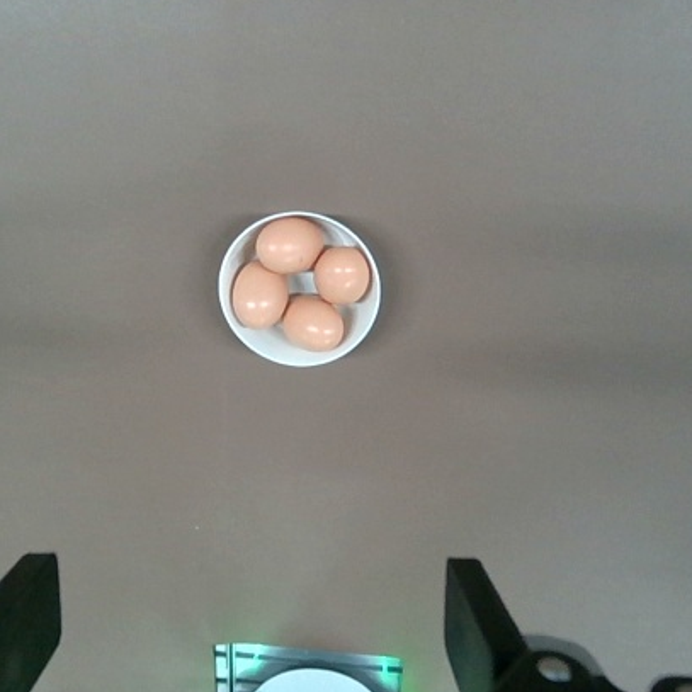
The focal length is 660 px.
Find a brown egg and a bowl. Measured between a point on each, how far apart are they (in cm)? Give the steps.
Brown egg: pixel (288, 243), depth ≈ 47.2 cm
Bowl: pixel (269, 342), depth ≈ 51.3 cm
Offset across the image ≈ 7.3 cm
Depth offset = 51.3 - 47.2 = 4.1 cm
Distance = √(offset across the image² + depth offset²) = √(7.3² + 4.1²) = 8.4 cm
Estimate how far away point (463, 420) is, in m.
0.565
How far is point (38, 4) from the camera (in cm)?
47.3
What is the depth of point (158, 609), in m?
0.677
